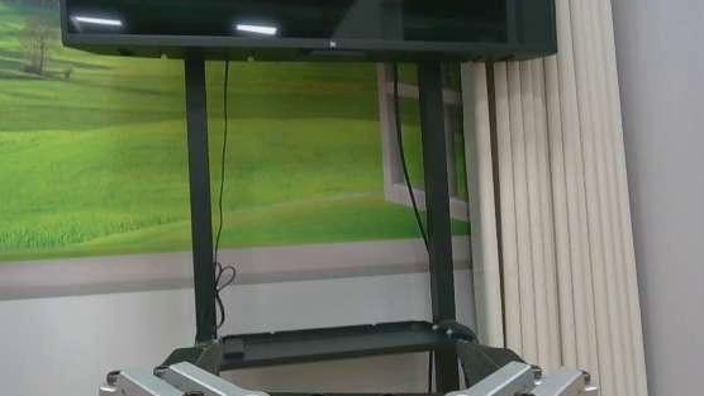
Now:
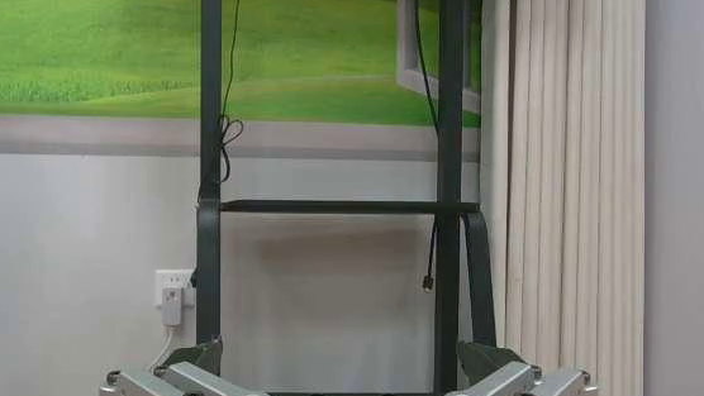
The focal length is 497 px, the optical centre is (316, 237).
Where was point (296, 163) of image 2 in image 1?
[291, 286]
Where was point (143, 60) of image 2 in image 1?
[135, 198]
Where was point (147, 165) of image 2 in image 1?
[144, 300]
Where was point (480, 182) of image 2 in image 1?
[474, 291]
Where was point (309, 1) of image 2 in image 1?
[294, 128]
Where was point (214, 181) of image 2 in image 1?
[210, 328]
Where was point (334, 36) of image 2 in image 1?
[321, 158]
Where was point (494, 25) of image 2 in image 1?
[475, 143]
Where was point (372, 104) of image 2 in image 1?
[362, 221]
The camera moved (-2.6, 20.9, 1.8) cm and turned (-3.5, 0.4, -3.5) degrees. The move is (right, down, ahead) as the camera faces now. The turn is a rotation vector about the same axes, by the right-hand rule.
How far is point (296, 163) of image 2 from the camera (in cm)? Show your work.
In image 1: (291, 286)
Lens distortion: small
Without the rotation = (291, 286) rotated by (3.5, -0.4, 3.5) degrees = (286, 254)
Parallax in y = 254 − 163 = 91 px
Pixels from centre = 254 − 237 = 17 px
Depth = (focal length × move down − pixels from centre × move ahead) / parallax = (497 × 20.9 − 17 × 1.8) / 91 = (10387.3 − 30.6) / 91 = 10356.7 / 91 = 113.8 cm
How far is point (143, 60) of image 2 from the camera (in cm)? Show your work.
In image 1: (135, 198)
Lens distortion: small
Without the rotation = (135, 198) rotated by (3.5, -0.4, 3.5) degrees = (133, 156)
Parallax in y = 156 − 60 = 96 px
Pixels from centre = 156 − 237 = -81 px
Depth = (focal length × move down − pixels from centre × move ahead) / parallax = (497 × 20.9 − (-81) × 1.8) / 96 = (10387.3 − (-145.8)) / 96 = 10533.1 / 96 = 109.7 cm
